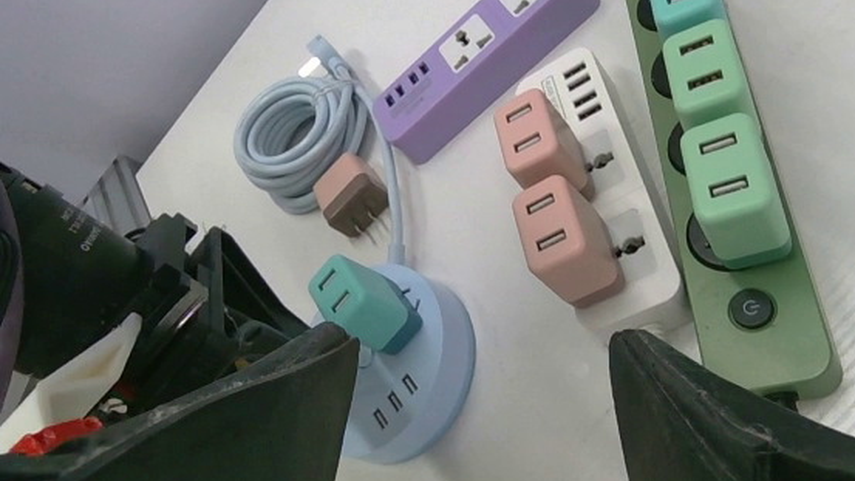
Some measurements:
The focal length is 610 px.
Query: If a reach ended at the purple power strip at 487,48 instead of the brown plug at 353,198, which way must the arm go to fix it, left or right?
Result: left
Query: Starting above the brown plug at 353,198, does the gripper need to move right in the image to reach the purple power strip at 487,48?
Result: yes
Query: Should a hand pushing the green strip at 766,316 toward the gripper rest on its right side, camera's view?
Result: yes
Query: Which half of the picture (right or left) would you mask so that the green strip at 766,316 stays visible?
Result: left
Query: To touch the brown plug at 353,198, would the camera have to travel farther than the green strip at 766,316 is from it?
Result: yes
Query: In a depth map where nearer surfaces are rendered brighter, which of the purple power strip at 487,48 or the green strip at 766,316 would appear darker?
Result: the purple power strip
